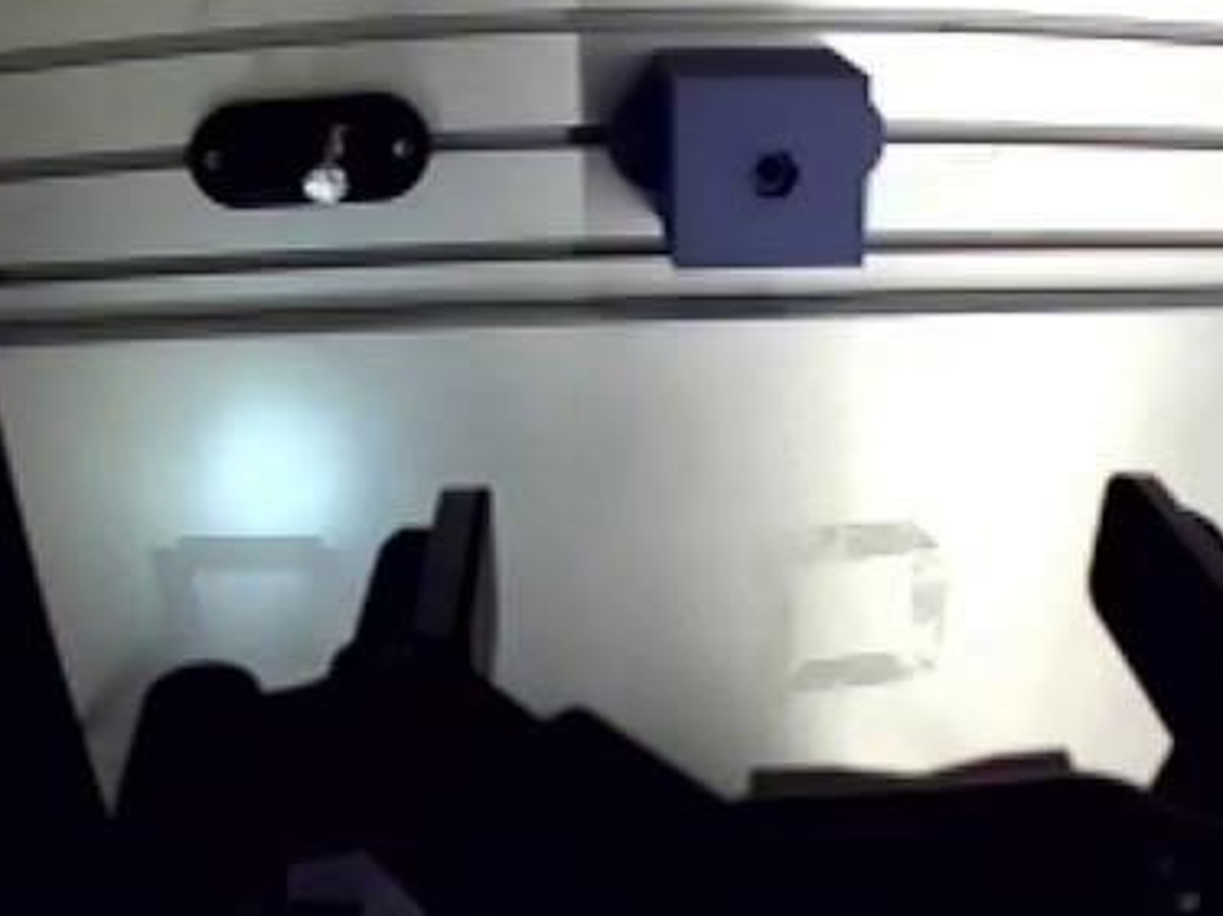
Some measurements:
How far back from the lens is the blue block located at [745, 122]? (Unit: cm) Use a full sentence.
The blue block located at [745, 122] lies at roughly 45.3 cm from the camera.

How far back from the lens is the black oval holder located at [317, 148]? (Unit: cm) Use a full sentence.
The black oval holder located at [317, 148] lies at roughly 50.9 cm from the camera.

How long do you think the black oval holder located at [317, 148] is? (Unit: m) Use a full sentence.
Measured end to end, the black oval holder located at [317, 148] is approximately 0.105 m.

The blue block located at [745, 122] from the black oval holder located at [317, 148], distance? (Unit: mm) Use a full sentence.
The segment joining the blue block located at [745, 122] and the black oval holder located at [317, 148] has a length of 179 mm.

